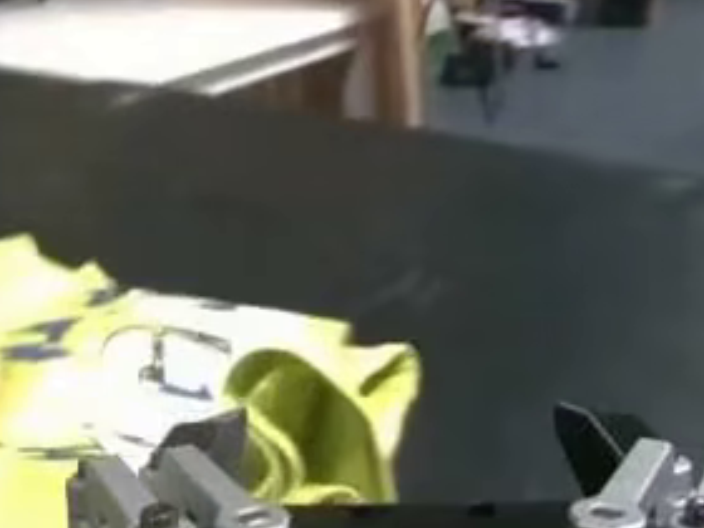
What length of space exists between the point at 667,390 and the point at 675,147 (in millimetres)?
2893

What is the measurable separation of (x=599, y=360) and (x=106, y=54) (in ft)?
2.934

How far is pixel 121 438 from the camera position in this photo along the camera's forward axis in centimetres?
30.5

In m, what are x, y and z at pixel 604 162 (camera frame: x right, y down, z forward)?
(0.185, -0.075, 0.601)

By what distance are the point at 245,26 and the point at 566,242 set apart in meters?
0.867

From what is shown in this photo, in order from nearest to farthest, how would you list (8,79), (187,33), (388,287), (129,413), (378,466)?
1. (378,466)
2. (129,413)
3. (388,287)
4. (8,79)
5. (187,33)

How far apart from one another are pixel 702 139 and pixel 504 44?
1.525 m

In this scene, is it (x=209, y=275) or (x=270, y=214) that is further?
(x=270, y=214)

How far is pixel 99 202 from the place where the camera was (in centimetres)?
59.2

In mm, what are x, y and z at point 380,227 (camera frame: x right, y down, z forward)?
(18, -23, 524)

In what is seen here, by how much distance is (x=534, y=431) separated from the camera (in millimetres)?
339

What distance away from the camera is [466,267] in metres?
0.468

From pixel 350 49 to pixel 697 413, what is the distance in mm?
1067

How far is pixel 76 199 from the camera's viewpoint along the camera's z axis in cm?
59.9

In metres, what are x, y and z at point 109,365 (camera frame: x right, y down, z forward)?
(-0.096, 0.040, 0.331)

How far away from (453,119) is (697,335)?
3.151m

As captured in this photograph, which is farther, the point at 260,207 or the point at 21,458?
the point at 260,207

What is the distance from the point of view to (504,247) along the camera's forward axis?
0.488 meters

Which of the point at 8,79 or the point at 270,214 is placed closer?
the point at 270,214

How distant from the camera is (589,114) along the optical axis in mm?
3394

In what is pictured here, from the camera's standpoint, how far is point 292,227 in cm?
53.4

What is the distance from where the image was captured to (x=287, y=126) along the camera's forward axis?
0.721 meters

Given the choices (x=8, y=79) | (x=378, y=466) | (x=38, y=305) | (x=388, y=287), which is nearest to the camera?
(x=378, y=466)
